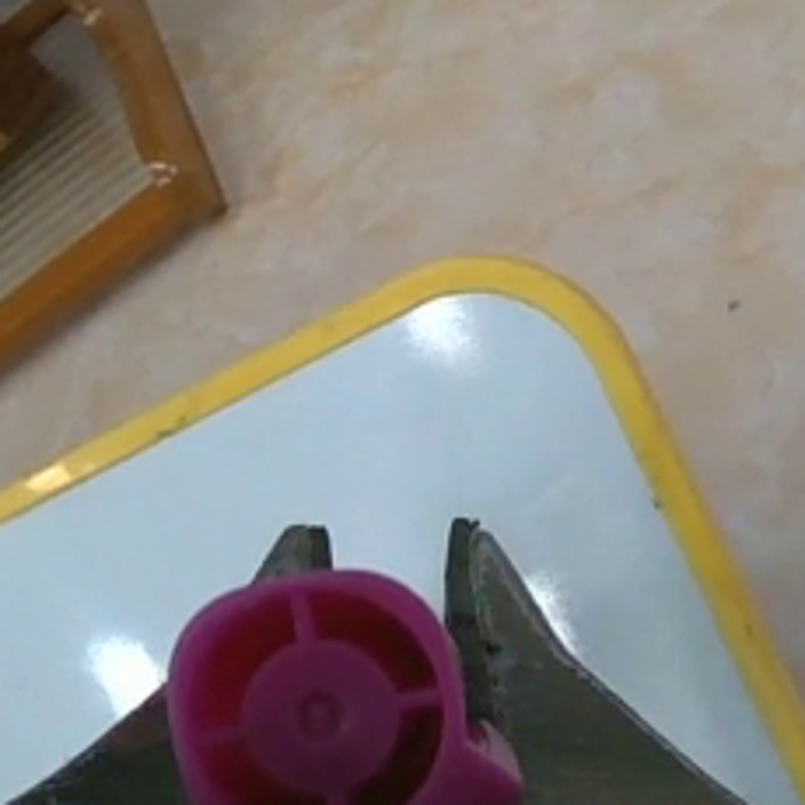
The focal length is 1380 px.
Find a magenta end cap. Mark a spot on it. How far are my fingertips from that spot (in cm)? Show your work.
Where the fingertips would meet: pixel (402, 558), depth ≈ 14.9 cm
Magenta end cap: pixel (316, 694), depth ≈ 7.6 cm
Ahead = object depth − fingertip depth = 7.6 − 14.9 = -7.3 cm
Right of the fingertips ≈ -0.3 cm
Down from the fingertips ≈ -0.2 cm
Total distance = √(ahead² + right² + down²) = √((-7.3)² + (-0.3)² + (-0.2)²) = 7.3 cm
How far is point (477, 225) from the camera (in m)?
0.467
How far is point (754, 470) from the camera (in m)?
0.374
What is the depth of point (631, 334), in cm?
41.5
